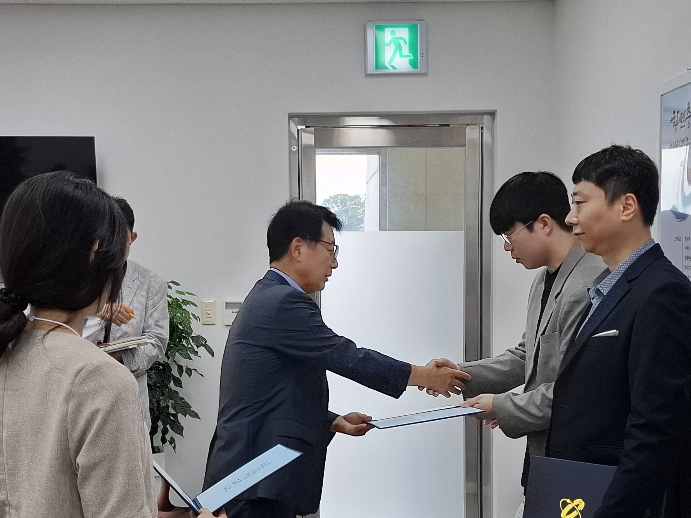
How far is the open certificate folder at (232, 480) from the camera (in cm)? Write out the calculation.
Endpoints: (155, 472), (300, 452)
Actual size ≈ 29.6 cm
Size in pixels = √((300 - 155)² + (472 - 452)²) = 146 px
Focal length ≈ 1050 px
Distance = focal length · actual size / size in pixels = 1050 · 29.6 / 146 = 212.9 cm
